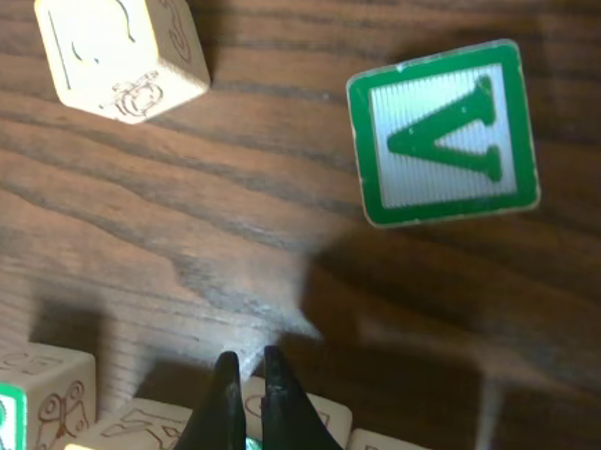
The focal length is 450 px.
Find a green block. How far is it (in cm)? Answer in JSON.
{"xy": [438, 104], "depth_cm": 8.1}
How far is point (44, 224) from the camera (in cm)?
15.2
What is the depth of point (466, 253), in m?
0.107
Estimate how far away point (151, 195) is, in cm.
13.7
